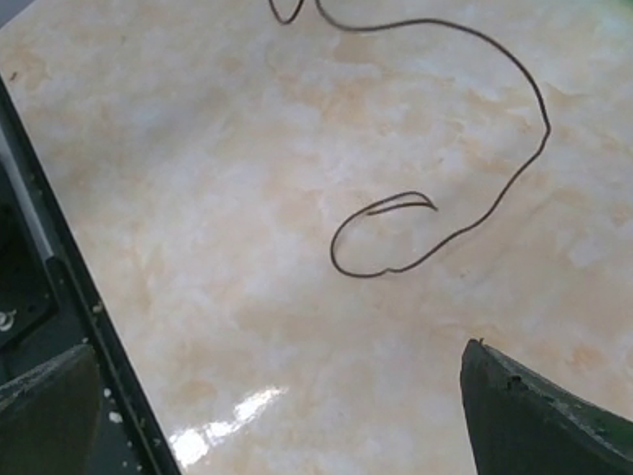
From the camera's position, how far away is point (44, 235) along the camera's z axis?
18.74 inches

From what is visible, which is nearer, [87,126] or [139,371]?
[139,371]

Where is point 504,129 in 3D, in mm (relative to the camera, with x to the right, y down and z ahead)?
(110, -63, 381)

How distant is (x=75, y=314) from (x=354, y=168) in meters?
0.212

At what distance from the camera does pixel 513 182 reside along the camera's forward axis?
363 millimetres

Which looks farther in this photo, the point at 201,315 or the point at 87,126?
the point at 87,126

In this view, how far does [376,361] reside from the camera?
343mm

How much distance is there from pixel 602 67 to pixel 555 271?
13.1 centimetres

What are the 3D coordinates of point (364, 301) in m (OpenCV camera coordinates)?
(0.027, 0.036, 0.361)

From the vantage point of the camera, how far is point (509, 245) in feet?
1.137

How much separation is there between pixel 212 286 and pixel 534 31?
256 millimetres

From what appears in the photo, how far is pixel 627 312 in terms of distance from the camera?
0.311m

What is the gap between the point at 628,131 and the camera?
35.3cm

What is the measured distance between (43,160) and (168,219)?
152mm

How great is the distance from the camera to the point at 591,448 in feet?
0.287

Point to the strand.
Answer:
[501, 196]

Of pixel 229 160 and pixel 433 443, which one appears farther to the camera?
pixel 229 160

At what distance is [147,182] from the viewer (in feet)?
1.524
